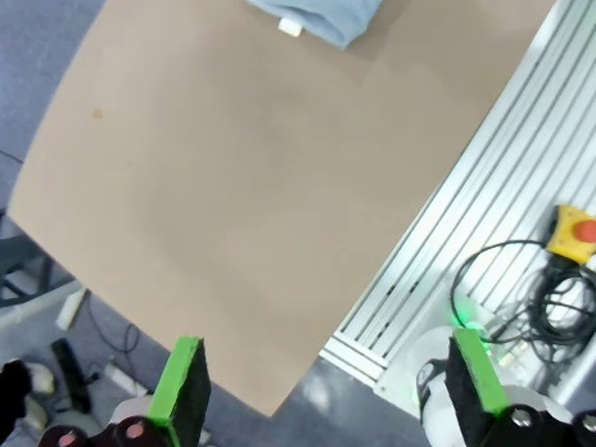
Question: How do the point at [143, 284] and the point at [499, 76] compare, which is closer to the camera?
Answer: The point at [499, 76].

Question: Based on this photo, what's the distance between the point at [143, 284] and the point at [107, 186]?
Answer: 16.5 centimeters.

Question: Relative to the camera, is the point at [493, 64] nearer than the point at [81, 346]? Write 1 for yes and 0 for no.
Answer: 1

Question: Is the point at [376, 418] nearer to the point the photo was taken from than the point at [147, 7]? Write 1 for yes and 0 for no.
Answer: 0

Question: Range to the point at [107, 186]?
Answer: 70.2 centimeters.

